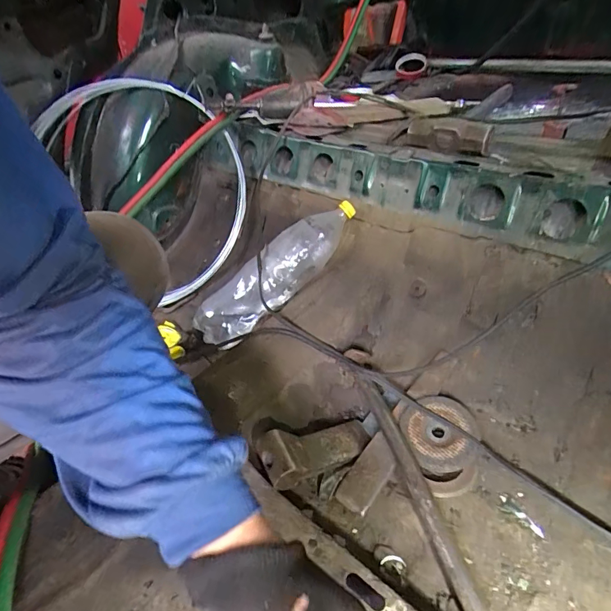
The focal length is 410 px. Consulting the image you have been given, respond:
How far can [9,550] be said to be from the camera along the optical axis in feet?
1.266

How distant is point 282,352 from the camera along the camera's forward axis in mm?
606

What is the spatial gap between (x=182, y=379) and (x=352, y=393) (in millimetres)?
362

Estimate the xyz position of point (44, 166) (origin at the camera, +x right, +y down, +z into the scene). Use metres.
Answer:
(-0.188, -0.100, 0.296)

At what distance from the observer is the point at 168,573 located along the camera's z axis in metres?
0.456

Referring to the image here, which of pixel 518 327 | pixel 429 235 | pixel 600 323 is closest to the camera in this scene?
pixel 600 323

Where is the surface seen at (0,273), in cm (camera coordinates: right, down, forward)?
(-19.7, -2.1, 26.6)

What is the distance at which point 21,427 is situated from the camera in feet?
0.936

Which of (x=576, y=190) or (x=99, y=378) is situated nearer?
(x=99, y=378)

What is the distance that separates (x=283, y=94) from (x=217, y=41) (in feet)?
0.764

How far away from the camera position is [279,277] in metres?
0.711

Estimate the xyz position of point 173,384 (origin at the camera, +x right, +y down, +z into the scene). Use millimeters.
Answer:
(-95, 57, 297)

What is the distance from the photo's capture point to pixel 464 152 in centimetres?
63.6

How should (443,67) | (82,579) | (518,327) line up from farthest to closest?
(443,67)
(518,327)
(82,579)

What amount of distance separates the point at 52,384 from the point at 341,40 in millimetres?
1747

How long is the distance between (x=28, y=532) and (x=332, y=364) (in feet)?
1.315

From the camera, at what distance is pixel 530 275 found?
0.558 metres

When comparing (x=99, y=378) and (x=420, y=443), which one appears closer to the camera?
(x=99, y=378)

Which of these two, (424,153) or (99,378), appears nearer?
(99,378)

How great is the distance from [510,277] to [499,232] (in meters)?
0.065

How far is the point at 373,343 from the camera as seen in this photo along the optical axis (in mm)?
661

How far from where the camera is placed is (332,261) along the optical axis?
72.4cm

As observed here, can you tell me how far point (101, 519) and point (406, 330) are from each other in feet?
1.571
